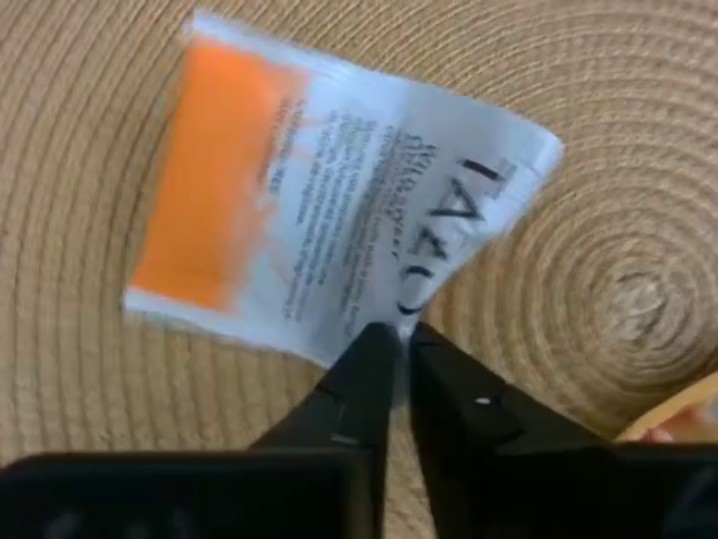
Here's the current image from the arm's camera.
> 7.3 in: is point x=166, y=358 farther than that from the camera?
Nope
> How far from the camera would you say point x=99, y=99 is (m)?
0.11 m, roughly.
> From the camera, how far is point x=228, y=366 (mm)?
108 mm or so.
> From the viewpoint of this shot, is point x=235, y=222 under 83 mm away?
Nope
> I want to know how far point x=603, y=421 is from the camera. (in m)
0.11 m or so.
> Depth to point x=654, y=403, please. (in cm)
Somewhere near 11 cm.
